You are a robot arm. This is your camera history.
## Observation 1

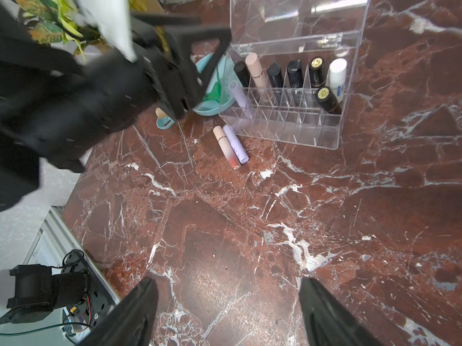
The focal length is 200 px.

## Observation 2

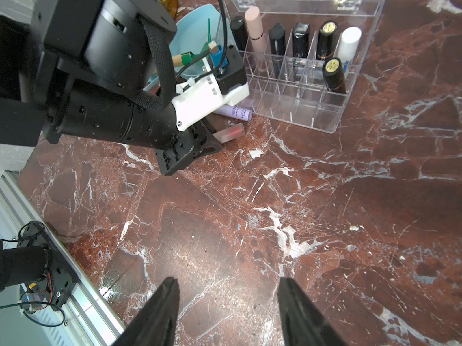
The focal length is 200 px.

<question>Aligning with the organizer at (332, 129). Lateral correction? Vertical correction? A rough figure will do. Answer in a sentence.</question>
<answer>To face the organizer at (332, 129) head-on, the hand should translate 14 centimetres to the right and 2 centimetres up.</answer>
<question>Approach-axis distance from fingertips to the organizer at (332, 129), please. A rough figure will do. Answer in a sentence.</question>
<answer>The forward distance from the fingertips along the gripper's axis to the organizer at (332, 129) is 21 centimetres.</answer>
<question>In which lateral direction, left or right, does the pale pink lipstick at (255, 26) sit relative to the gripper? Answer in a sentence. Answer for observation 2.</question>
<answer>For alignment with the pale pink lipstick at (255, 26), the direction of travel is right.</answer>
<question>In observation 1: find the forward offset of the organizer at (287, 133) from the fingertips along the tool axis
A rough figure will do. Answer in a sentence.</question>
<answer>Depth-wise, along the approach, the organizer at (287, 133) lies in front of the fingers by 26 centimetres.</answer>
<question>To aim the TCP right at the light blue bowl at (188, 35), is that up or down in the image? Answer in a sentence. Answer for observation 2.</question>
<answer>Seen from the hand camera, aiming at the light blue bowl at (188, 35) calls for a shift up.</answer>
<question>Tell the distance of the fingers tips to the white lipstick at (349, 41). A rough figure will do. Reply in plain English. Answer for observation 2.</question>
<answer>Distance from the fingertips to the white lipstick at (349, 41): 26 centimetres.</answer>
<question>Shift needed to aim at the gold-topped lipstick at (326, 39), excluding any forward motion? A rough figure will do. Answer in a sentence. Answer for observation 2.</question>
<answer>The alignment correction needed for the gold-topped lipstick at (326, 39) in the end effector's frame is 11 centimetres to the right and 12 centimetres up.</answer>
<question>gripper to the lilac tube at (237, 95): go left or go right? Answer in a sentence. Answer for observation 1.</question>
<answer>To reach the lilac tube at (237, 95), the hand has to go right.</answer>
